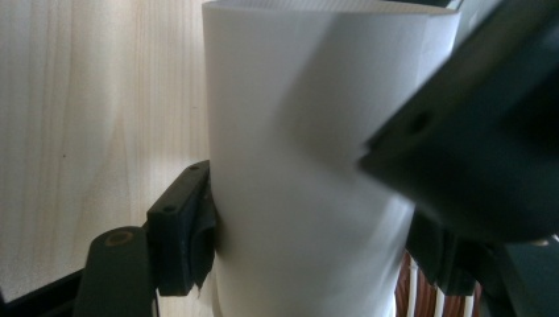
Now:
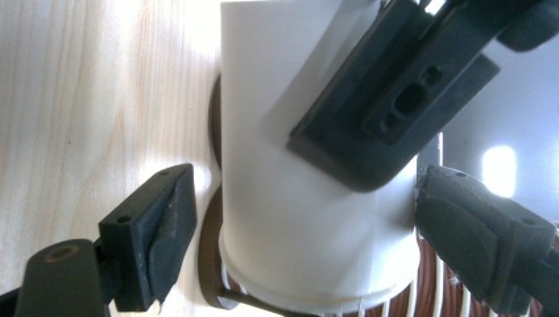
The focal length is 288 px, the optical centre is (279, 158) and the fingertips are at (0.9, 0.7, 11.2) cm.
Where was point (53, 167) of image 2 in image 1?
[48, 184]
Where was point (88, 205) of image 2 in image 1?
[90, 220]
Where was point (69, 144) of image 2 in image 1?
[64, 158]
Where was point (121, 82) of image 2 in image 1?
[118, 85]
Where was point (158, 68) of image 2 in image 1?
[158, 66]
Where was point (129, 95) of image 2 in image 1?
[128, 98]
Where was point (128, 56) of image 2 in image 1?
[123, 55]
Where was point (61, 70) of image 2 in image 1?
[48, 78]
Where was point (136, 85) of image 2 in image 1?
[134, 86]
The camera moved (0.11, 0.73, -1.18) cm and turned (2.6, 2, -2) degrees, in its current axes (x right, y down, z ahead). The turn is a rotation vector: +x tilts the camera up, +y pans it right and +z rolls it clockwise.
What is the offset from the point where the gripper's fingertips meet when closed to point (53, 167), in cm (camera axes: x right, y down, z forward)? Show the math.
Match in image 1: (48, 184)
Lens distortion: small
With the camera's turn undone = (48, 184) rotated by (-2.6, -2, 2) degrees = (29, 190)
Shift in x = 29 - 53 = -24 px
Pixels from centre = 29 - 279 = -250 px
Depth = (focal length × move right - pixels from centre × move ahead) / shift = (288 × 0.11 - (-250) × (-1.18)) / (-24) = (31.68 - 295) / (-24) = -263.32 / (-24) = 11.0 cm
Right of the camera = (x - centre x) × depth / focal length = (53 - 279) × 11.0 / 288 = -8.6 cm
Down from the camera = (y - centre y) × depth / focal length = (167 - 158) × 11.0 / 288 = 0.3 cm
Offset = (right, down, depth) - fingertips = (-8.6, 0.3, 11.0) - (0.9, 0.7, 11.2) = (-9.5, -0.4, -0.2) cm
Is that point where the fingertips would close? no
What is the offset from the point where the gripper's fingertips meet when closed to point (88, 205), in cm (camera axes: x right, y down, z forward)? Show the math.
Match in image 1: (90, 220)
Lens distortion: small
With the camera's turn undone = (90, 220) rotated by (-2.6, -2, 2) degrees = (71, 228)
Shift in y = 228 - 205 = 23 px
Pixels from centre = 228 - 158 = 70 px
Depth = (focal length × move down - pixels from centre × move ahead) / shift = (288 × 0.73 - 70 × (-1.18)) / 23 = (210.24 - (-82.6)) / 23 = 292.84 / 23 = 12.7 cm
Right of the camera = (x - centre x) × depth / focal length = (88 - 279) × 12.7 / 288 = -8.4 cm
Down from the camera = (y - centre y) × depth / focal length = (205 - 158) × 12.7 / 288 = 2.1 cm
Offset = (right, down, depth) - fingertips = (-8.4, 2.1, 12.7) - (0.9, 0.7, 11.2) = (-9.3, 1.4, 1.5) cm
Is that point where the fingertips would close? no
